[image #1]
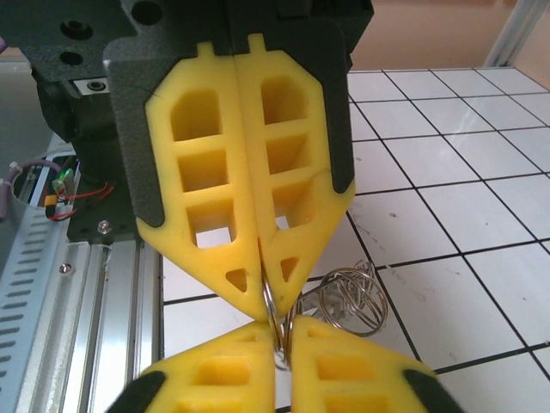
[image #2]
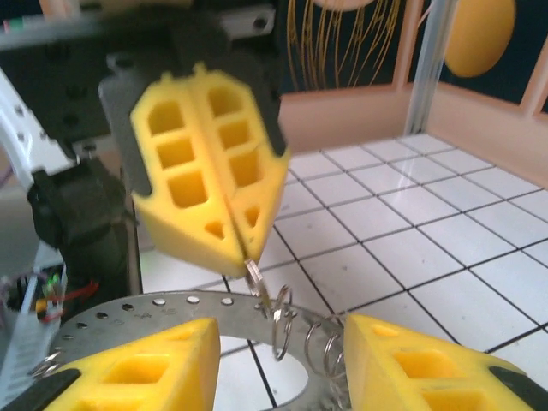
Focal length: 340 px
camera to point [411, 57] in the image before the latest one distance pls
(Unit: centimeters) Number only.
70.0
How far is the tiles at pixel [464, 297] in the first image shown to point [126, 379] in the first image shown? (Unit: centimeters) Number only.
29.8
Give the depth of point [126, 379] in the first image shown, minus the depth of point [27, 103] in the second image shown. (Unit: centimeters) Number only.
13.2
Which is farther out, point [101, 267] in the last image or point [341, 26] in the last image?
point [341, 26] in the last image
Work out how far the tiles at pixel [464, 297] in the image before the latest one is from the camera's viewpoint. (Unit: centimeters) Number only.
31.6
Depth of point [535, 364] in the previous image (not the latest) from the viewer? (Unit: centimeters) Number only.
27.8
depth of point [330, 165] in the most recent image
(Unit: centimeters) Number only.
69.4
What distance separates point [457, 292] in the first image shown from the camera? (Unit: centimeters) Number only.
31.9
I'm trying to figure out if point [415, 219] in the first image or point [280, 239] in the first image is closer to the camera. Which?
point [280, 239] in the first image
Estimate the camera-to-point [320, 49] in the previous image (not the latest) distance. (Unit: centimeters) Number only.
7.8
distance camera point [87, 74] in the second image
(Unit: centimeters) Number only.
11.4
